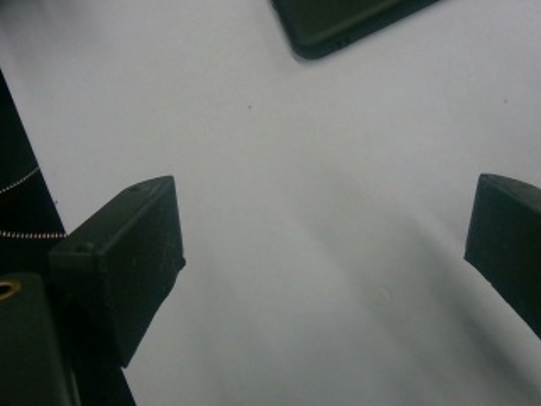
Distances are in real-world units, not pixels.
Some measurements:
| distance from point (141, 154) to point (404, 190) | 13.5 cm. |
| deeper object, point (141, 154) vs point (428, 362) | Point (141, 154). |
| point (327, 95)/point (438, 230) closer to camera | Point (438, 230). |
| point (404, 190) camera depth | 13.8 cm. |
| far object point (2, 148) vs point (523, 388) | Point (2, 148). |
